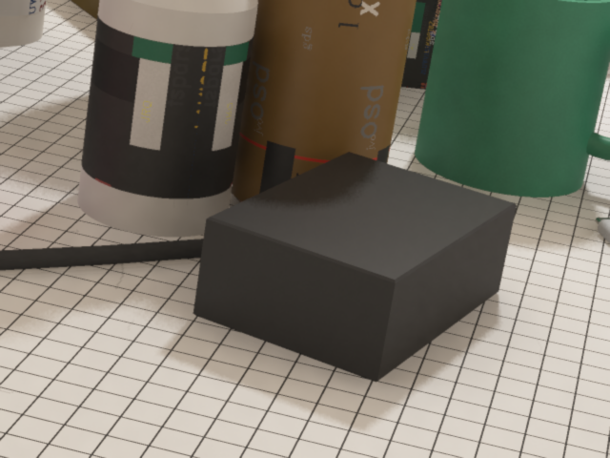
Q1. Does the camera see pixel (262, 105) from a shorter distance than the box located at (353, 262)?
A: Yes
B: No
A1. B

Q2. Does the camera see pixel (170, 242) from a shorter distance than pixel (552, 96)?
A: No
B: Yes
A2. B

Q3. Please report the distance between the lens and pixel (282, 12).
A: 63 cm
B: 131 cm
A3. A

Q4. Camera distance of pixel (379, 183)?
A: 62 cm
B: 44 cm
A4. A

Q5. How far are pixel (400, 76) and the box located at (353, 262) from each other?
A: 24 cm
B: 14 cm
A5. B

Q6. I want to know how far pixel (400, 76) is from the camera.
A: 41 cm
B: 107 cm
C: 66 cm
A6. C

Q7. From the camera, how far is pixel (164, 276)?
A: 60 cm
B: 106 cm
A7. A

